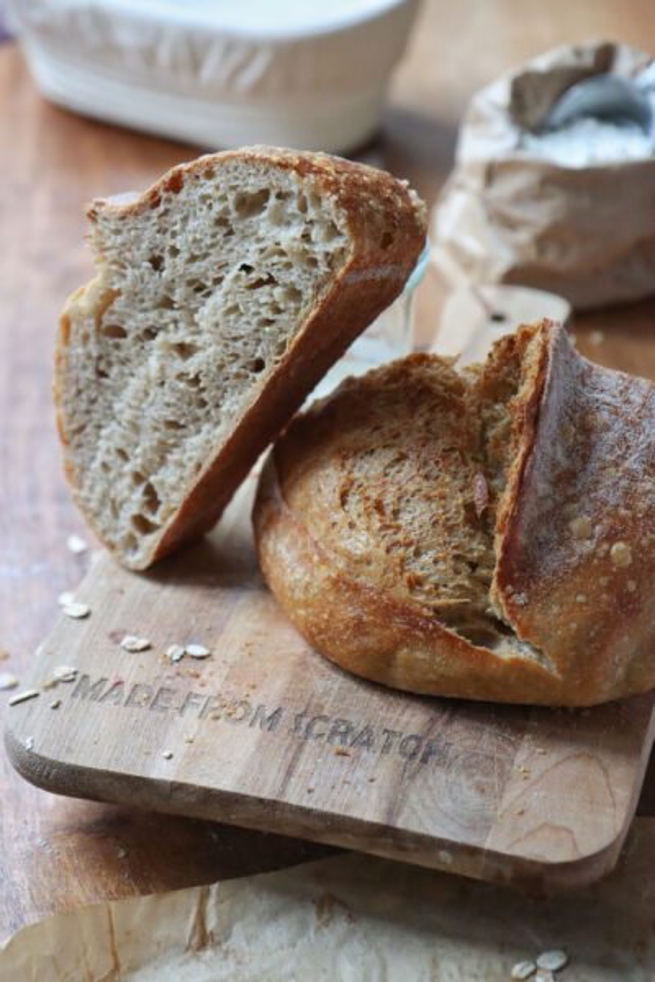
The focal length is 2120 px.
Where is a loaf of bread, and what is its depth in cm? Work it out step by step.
Location: (215, 328)
Opposite edges: (81, 508), (343, 161)
Span in the image = √((343 - 81)² + (508 - 161)²) = 435 px
True span ≈ 15.5 cm
Depth = focal length × true span / span in the image = 2120 × 15.5 / 435 = 75.5 cm
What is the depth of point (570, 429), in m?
0.72
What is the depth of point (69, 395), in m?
0.79
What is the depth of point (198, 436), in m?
0.77
